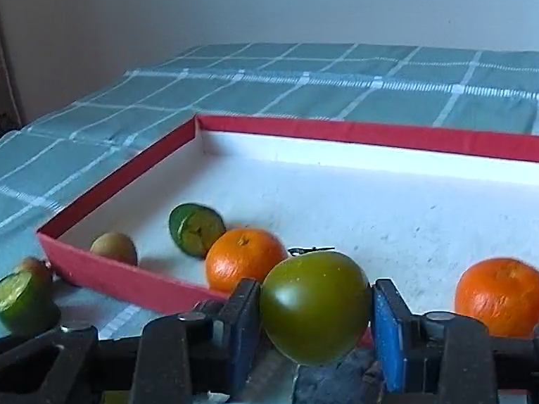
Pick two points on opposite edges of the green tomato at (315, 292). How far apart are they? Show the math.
Actual span ≈ 3.2 cm
Edge pixels: (315, 248), (315, 366)
Span in the image = 366 - 248 = 118 px
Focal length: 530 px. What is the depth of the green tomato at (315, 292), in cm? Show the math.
Distance = focal length × actual span / span in the image = 530 × 3.2 / 118 = 14.4 cm
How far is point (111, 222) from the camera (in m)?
0.346
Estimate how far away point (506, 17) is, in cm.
85.2
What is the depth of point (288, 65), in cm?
68.9
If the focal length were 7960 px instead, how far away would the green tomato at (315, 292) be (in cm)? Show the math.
Distance = focal length × actual span / span in the image = 7960 × 3.2 / 118 = 215.9 cm
